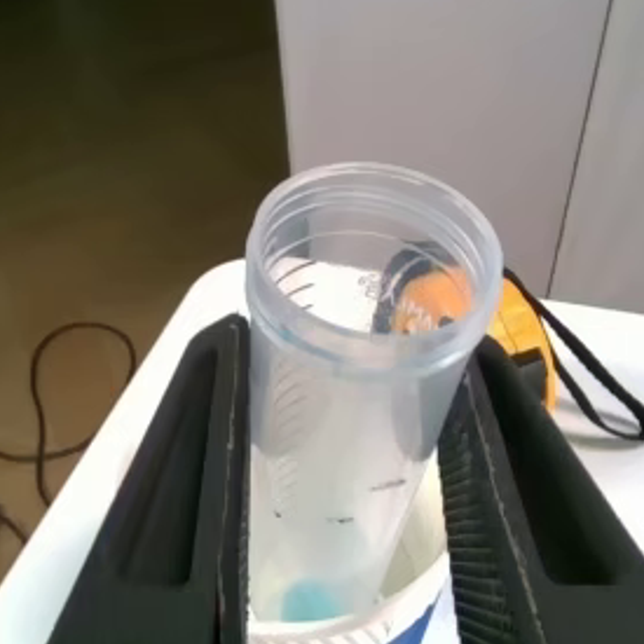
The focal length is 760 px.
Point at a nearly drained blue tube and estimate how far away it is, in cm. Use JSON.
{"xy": [354, 357], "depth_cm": 9.5}
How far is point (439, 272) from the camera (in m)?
0.114
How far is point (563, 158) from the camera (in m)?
1.026
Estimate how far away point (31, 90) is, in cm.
219.4
